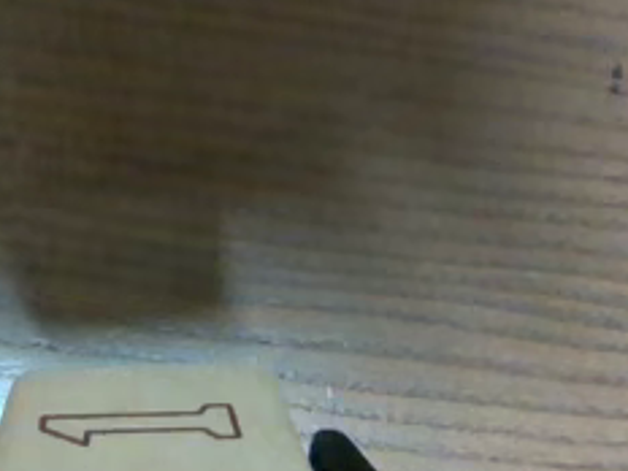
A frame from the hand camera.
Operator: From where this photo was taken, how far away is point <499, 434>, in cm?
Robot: I'd say 14.8 centimeters.
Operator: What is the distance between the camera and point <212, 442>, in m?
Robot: It's about 0.081 meters away.
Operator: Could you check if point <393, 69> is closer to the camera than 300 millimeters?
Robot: yep
